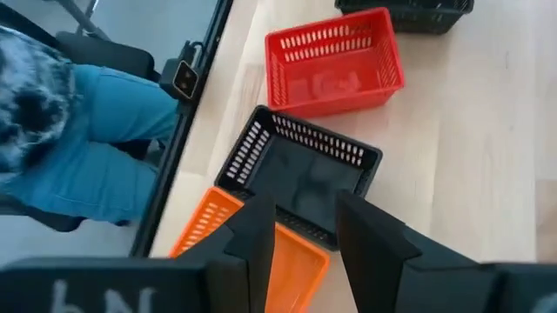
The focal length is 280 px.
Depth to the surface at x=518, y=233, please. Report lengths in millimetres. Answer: Roughly 279 mm
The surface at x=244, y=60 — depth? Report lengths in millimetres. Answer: Roughly 433 mm
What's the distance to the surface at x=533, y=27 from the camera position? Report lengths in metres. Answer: Roughly 0.330 m
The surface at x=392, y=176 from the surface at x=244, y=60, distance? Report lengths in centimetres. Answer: Roughly 27.2 cm
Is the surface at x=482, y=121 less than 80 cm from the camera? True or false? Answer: True
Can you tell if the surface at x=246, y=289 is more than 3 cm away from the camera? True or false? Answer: True
